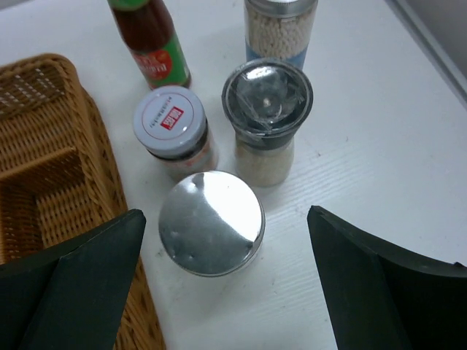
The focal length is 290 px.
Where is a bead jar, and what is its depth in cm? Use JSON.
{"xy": [278, 25], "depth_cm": 21.9}
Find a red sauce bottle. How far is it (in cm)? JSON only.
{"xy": [144, 22], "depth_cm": 25.1}
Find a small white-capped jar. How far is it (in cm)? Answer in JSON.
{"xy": [171, 127], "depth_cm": 23.6}
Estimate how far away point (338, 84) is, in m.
0.345
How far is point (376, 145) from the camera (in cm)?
31.8
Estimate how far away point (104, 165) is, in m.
0.298
